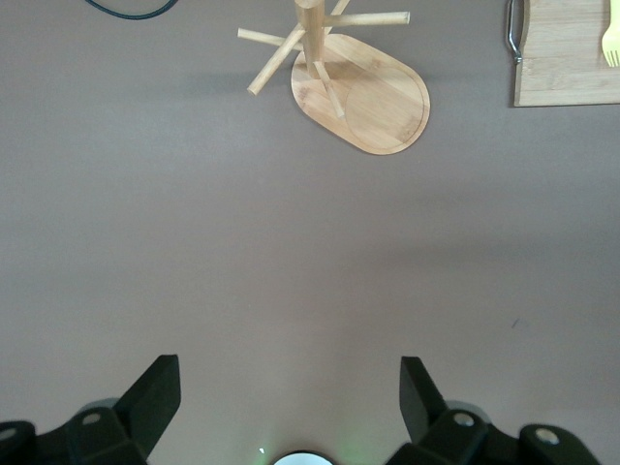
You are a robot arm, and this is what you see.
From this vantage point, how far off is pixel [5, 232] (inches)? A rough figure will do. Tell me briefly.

Depth: 25 in.

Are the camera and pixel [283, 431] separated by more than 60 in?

no

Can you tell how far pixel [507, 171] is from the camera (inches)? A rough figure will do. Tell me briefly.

Looks like 23 in.

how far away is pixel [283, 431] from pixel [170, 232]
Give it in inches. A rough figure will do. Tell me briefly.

Just about 17 in.

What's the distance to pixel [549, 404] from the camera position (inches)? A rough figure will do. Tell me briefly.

Roughly 27 in from the viewpoint.

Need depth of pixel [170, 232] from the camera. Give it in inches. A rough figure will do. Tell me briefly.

Maybe 25 in.

